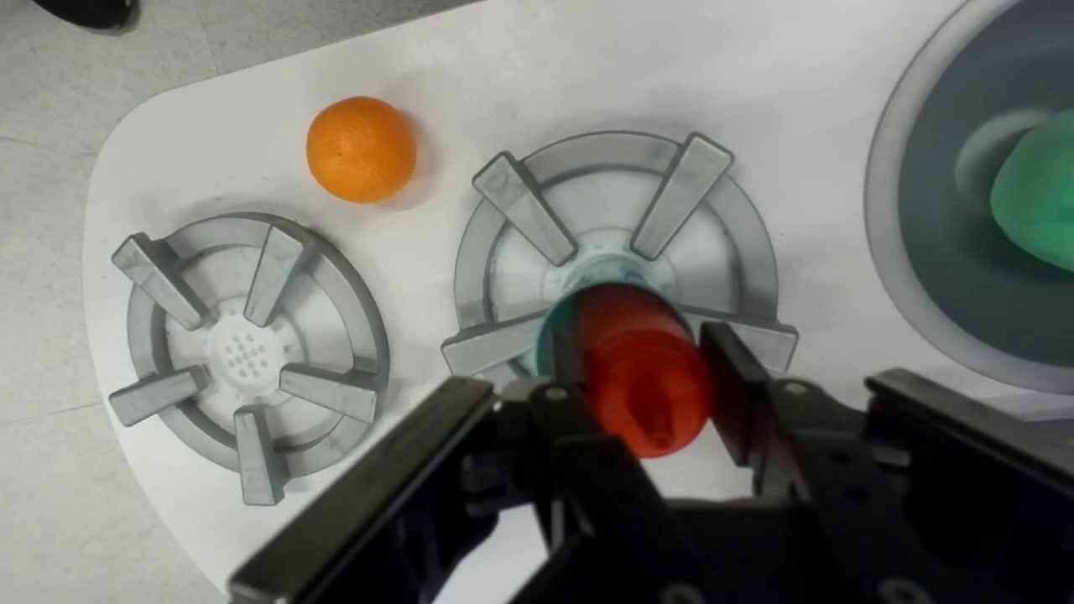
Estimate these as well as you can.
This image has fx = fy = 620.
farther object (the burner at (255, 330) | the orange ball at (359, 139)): the burner
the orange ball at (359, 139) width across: 1.6 in
